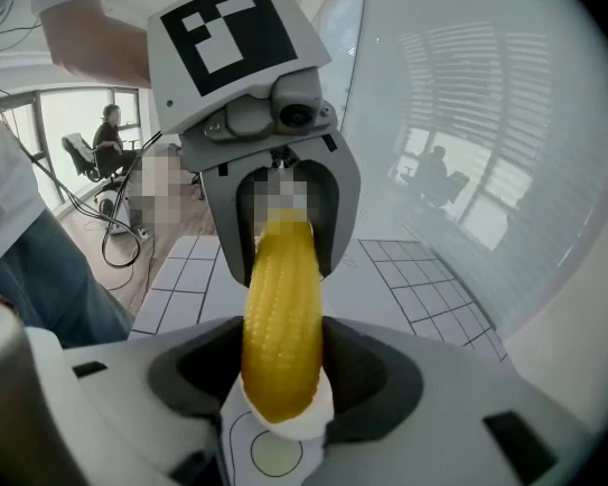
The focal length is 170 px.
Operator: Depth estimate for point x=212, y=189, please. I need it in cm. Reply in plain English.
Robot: The camera is separated from point x=212, y=189 by 9.7 cm.
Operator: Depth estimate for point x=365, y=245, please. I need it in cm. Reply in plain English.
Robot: The camera is separated from point x=365, y=245 by 36.6 cm.
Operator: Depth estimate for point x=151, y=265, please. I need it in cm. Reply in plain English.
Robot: The camera is separated from point x=151, y=265 by 103.6 cm.
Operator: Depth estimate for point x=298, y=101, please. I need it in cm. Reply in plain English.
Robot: The camera is separated from point x=298, y=101 by 6.7 cm.
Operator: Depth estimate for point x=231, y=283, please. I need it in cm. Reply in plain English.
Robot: The camera is separated from point x=231, y=283 by 23.1 cm.
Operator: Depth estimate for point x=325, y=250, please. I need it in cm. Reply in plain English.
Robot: The camera is separated from point x=325, y=250 by 13.7 cm.
